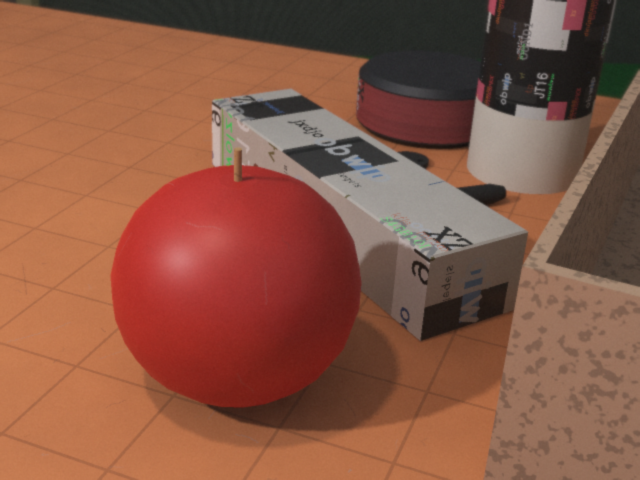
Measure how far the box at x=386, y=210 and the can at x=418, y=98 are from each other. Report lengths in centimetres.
About 15.7 cm.
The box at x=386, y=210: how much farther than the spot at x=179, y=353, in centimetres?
About 8.7 cm.
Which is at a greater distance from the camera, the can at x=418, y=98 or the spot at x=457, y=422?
The can at x=418, y=98.
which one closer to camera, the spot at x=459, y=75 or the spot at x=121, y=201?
The spot at x=121, y=201.
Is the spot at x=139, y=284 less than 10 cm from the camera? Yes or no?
No.
